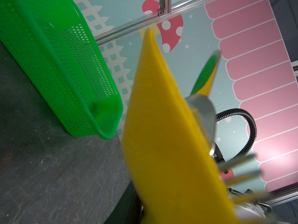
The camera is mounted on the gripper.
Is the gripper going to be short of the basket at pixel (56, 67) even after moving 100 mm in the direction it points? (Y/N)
Y

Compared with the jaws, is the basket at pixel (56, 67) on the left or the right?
left

